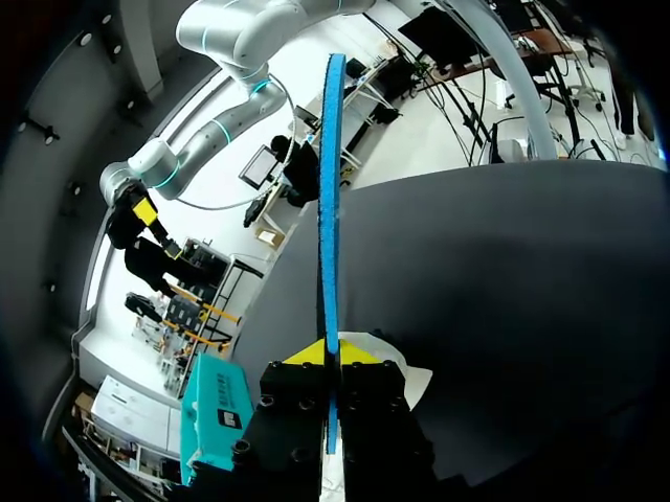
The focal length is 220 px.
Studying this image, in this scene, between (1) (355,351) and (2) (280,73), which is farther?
(2) (280,73)

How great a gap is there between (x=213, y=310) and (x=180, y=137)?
246.8 cm

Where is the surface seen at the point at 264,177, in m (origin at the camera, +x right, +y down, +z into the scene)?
(-0.966, -1.108, 2.858)

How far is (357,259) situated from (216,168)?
9.949 ft

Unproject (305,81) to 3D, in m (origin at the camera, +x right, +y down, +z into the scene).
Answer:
(-0.489, -3.044, 2.932)

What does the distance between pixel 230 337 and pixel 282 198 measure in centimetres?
226.4

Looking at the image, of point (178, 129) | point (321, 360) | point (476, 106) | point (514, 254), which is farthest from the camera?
point (178, 129)

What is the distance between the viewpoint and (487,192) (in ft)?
0.867

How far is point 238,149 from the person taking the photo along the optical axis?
2.734m

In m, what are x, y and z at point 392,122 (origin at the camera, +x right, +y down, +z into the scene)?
(0.900, -2.048, 2.867)

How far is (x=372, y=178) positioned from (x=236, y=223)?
6.266 feet

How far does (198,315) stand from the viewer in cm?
237.8

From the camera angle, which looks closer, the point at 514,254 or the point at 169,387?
the point at 514,254

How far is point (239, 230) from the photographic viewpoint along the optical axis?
2.890 meters

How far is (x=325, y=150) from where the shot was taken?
0.217ft

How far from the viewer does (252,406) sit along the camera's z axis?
0.464 m

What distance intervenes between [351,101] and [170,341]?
510.4 centimetres

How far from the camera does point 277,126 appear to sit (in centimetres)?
293.0

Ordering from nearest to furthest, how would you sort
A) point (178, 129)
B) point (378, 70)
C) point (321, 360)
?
point (321, 360), point (178, 129), point (378, 70)

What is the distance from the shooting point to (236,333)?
2.840ft

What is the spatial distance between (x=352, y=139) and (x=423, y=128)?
5.586ft

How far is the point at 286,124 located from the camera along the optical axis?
2.979 metres

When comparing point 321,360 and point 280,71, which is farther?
point 280,71
